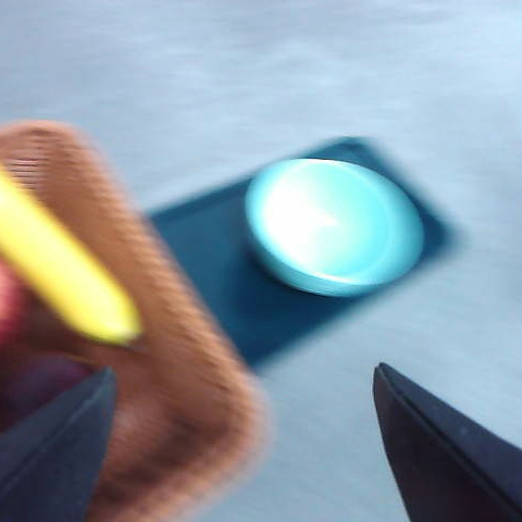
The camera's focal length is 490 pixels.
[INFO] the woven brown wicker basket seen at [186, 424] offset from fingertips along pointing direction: 15 centimetres
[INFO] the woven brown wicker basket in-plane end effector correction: 4 centimetres left and 13 centimetres down
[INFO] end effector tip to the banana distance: 26 centimetres
